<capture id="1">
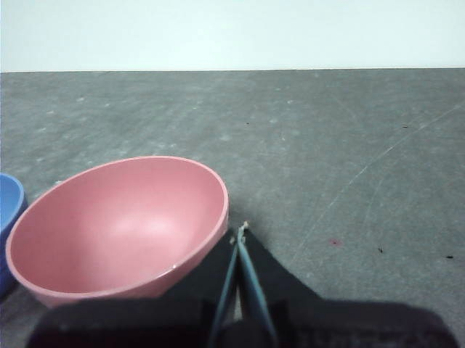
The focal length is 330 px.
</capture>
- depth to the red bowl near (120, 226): 30.3 cm
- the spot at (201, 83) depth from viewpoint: 70.8 cm
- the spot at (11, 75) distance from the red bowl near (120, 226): 84.5 cm
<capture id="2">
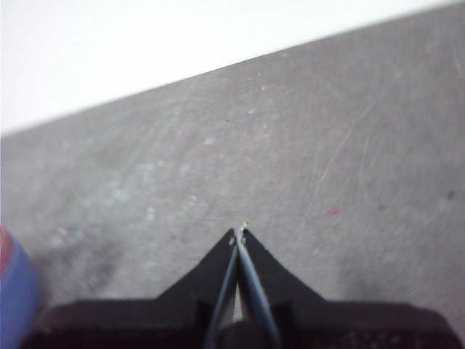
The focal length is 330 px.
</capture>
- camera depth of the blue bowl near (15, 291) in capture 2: 24.4 cm
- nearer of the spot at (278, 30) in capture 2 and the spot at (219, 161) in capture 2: The spot at (219, 161) in capture 2
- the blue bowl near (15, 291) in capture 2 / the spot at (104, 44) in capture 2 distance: 65.8 cm
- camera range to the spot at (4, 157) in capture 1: 48.2 cm
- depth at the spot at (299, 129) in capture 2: 41.8 cm
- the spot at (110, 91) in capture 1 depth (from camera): 70.3 cm
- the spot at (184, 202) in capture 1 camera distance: 30.1 cm
